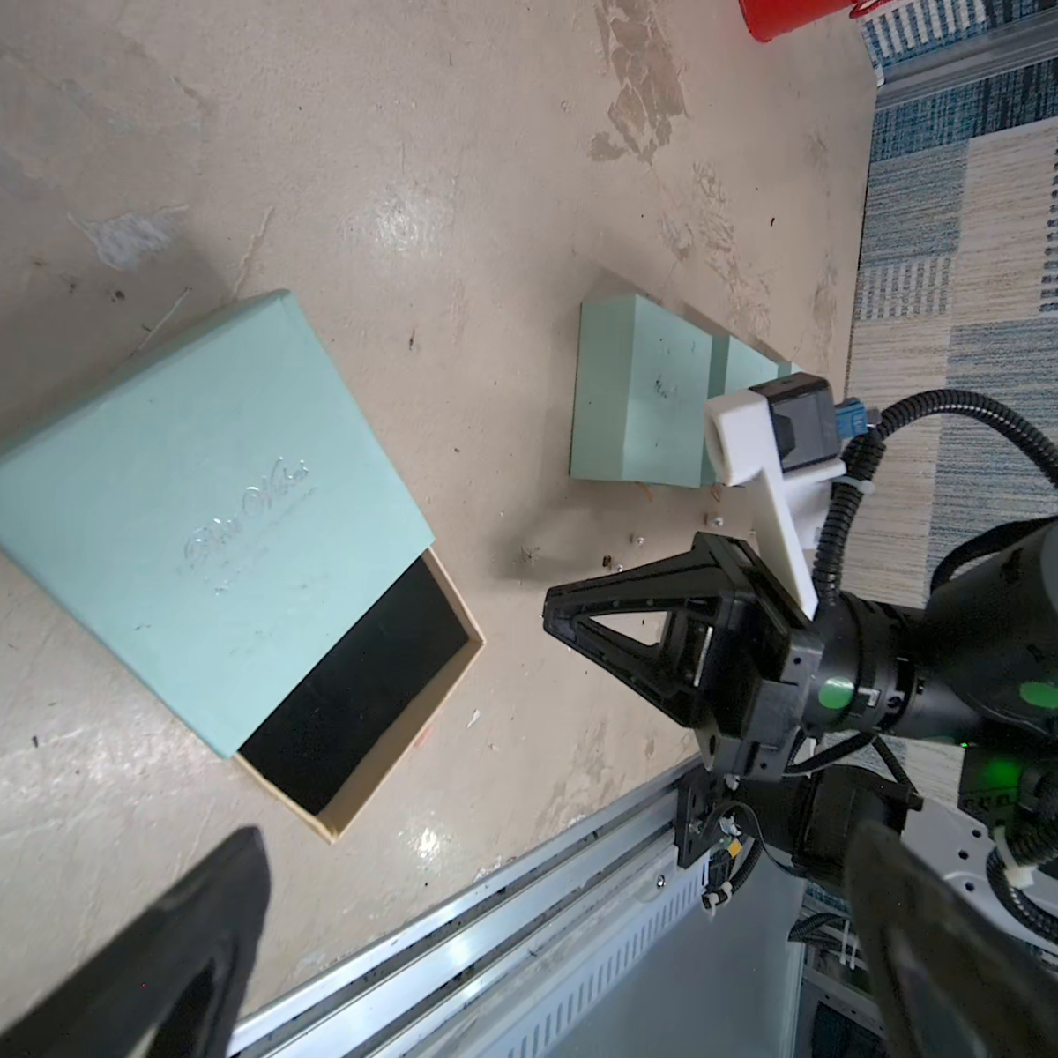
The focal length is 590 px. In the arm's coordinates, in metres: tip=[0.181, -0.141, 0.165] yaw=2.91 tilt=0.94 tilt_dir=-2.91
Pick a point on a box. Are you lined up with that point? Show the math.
Box: pixel (211, 516)
Where the gripper would land if it went straight down: (258, 682)
Error right in the picture ≈ -0.009 m
Error up in the picture ≈ 0.044 m
Picture right, in the arm's axes = (cos(yaw), sin(yaw)) = (cos(2.91), sin(2.91)) = (-0.973, 0.230)
Picture up, in the arm's axes = (-sin(yaw), cos(yaw)) = (-0.230, -0.973)
Move = error right × picture right + error up × picture up = -0.009 × (-0.973, 0.230) + 0.044 × (-0.230, -0.973) = (-0.001, -0.045) m
Target = tip + move = (0.181, -0.141) + (-0.001, -0.045) = (0.180, -0.186) m
Distance to move = √((-0.001)² + (-0.045)²) = 0.045 m
Lined up (within 0.02 m)? 0.045 ≥ 0.02, so no
